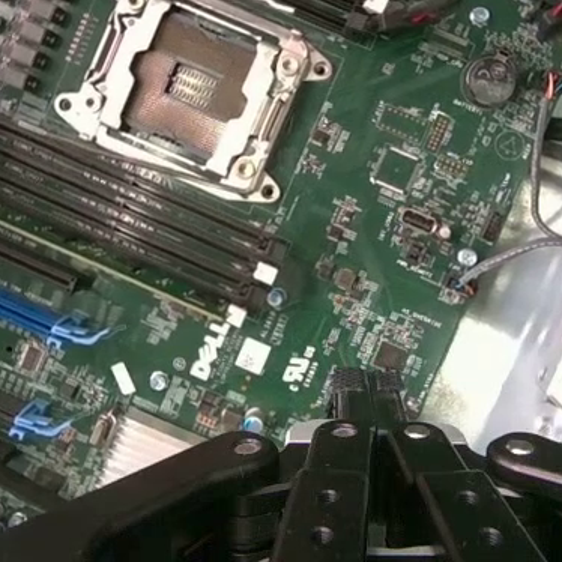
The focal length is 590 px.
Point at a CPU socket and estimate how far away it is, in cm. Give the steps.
Location: (191, 81)
Opposite edges: (102, 38), (286, 116)
Span in pixels = √((286 - 102)² + (116 - 38)²) = 200 px
True span ≈ 8.3 cm
Distance = focal length · true span / span in pixels = 590 · 8.3 / 200 = 24.5 cm
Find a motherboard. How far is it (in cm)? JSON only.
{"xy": [161, 190], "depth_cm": 24.7}
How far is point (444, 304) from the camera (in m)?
0.250
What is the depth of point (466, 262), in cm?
24.8
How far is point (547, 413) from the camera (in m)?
0.263
